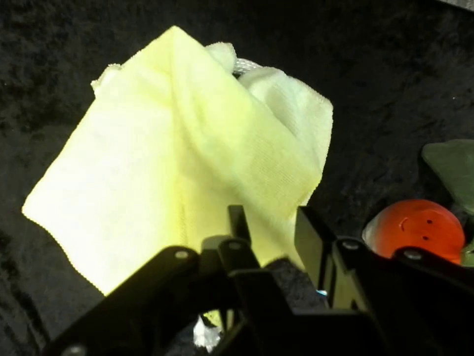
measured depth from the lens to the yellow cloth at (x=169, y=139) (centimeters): 25.1
